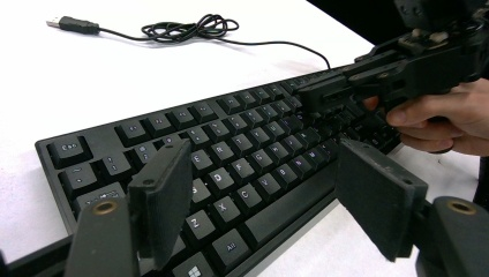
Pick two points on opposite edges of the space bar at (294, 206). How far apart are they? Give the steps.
True size ≈ 1.7 cm
Endpoints: (286, 194), (300, 215)
Apparent size = √((300 - 286)² + (215 - 194)²) = 25 px
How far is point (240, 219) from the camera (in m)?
0.156
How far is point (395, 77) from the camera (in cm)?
18.6
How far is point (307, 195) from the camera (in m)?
0.182
